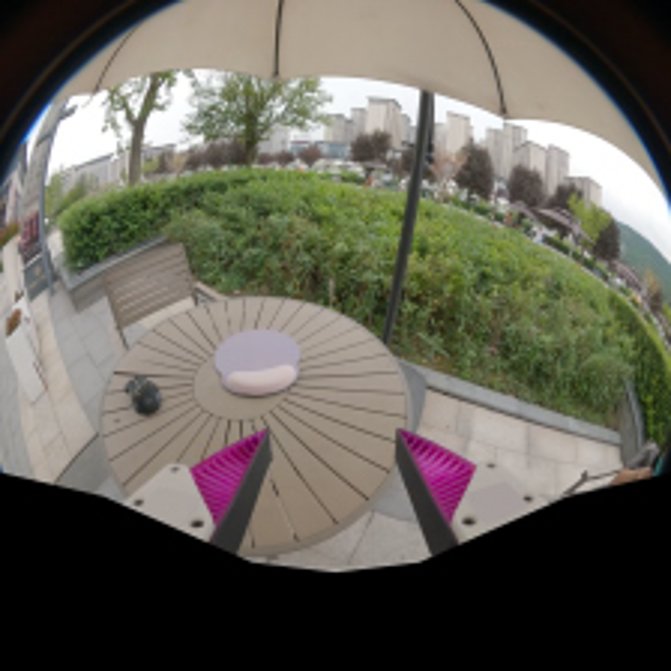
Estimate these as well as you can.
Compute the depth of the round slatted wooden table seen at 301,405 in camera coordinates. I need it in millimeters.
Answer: ~557 mm
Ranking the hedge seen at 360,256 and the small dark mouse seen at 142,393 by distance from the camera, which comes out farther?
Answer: The hedge
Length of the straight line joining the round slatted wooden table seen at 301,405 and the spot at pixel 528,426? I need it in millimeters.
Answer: ~1805 mm
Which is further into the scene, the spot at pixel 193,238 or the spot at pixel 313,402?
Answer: The spot at pixel 193,238
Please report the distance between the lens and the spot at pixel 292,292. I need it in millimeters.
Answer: ~2175 mm
